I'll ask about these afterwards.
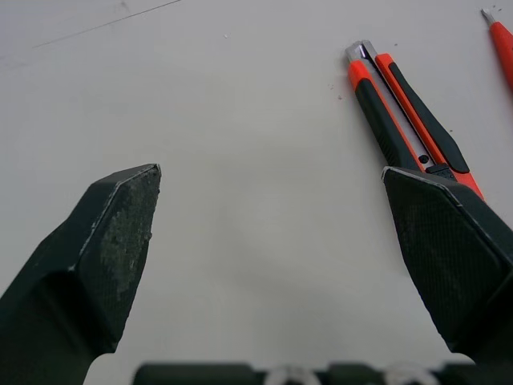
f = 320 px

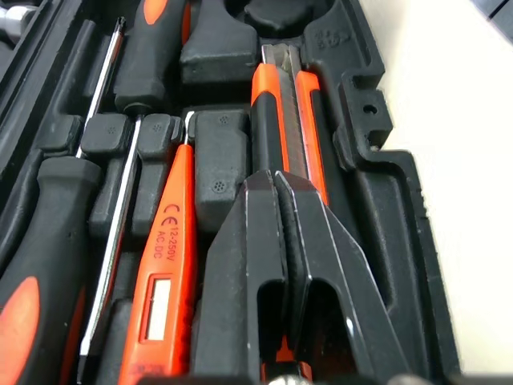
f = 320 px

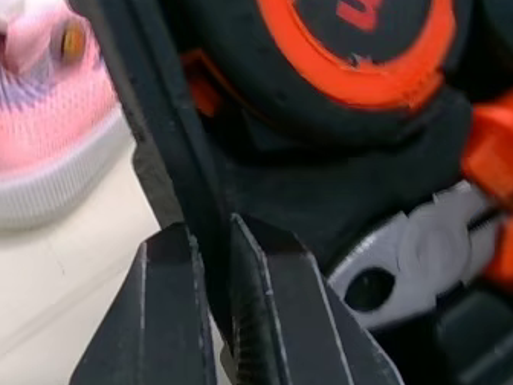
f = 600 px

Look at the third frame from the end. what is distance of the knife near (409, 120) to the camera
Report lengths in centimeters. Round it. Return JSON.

{"answer_cm": 19}

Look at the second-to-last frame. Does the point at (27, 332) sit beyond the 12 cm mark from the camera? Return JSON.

{"answer": false}

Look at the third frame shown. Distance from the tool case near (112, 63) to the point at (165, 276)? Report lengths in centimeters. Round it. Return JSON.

{"answer_cm": 4}

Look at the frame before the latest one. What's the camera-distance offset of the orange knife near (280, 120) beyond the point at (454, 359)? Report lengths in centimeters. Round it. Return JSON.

{"answer_cm": 4}

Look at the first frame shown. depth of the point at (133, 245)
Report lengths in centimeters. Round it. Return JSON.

{"answer_cm": 7}

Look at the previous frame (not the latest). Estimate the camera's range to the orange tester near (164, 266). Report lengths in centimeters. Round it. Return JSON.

{"answer_cm": 9}

